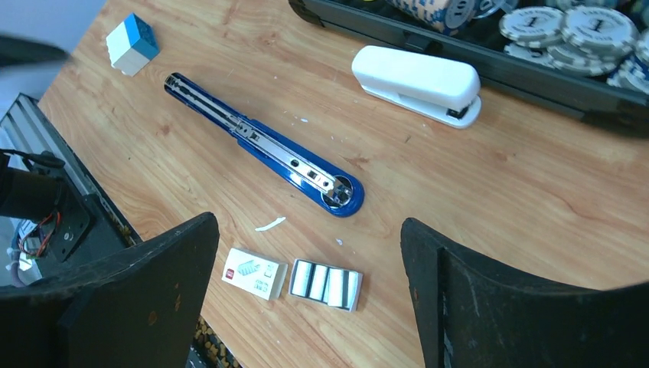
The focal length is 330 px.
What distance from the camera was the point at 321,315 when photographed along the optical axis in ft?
0.865

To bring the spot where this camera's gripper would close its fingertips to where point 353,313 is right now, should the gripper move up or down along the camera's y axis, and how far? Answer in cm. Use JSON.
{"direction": "down", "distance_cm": 8.3}

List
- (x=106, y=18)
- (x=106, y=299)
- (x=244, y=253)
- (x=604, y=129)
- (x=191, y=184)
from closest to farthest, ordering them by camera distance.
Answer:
(x=106, y=299) < (x=604, y=129) < (x=244, y=253) < (x=191, y=184) < (x=106, y=18)

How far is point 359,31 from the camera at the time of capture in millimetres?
299

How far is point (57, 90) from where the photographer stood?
0.562 m

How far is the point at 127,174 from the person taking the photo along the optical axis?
0.418 meters

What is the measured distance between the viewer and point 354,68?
0.898 ft

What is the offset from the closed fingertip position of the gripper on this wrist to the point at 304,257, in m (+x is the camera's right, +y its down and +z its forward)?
(-0.008, 0.047, 0.135)

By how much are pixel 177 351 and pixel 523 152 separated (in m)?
0.244

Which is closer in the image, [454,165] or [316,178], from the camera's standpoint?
[454,165]

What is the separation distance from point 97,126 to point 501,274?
0.557 metres

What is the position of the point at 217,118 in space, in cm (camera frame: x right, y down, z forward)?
(-10.8, -6.6, 34.2)

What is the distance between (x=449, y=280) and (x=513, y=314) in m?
0.031

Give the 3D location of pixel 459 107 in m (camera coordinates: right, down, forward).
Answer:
(0.096, -0.051, 0.226)

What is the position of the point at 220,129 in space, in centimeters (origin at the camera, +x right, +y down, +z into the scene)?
(-11.3, -6.0, 37.0)

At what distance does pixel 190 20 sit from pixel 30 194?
305 millimetres

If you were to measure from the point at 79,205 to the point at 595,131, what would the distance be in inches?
21.61

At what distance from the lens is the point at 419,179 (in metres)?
0.262

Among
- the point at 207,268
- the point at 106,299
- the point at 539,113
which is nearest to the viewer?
the point at 106,299

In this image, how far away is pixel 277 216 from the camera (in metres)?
0.307

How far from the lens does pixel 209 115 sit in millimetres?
351

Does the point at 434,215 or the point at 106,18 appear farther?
the point at 106,18

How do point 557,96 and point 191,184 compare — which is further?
point 191,184

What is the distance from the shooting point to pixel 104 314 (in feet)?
0.238

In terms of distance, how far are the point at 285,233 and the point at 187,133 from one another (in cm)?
18.9

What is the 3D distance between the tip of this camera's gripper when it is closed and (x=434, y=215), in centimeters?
13.6

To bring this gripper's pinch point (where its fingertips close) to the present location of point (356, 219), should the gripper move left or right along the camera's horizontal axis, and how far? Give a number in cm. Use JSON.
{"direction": "right", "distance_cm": 3.5}
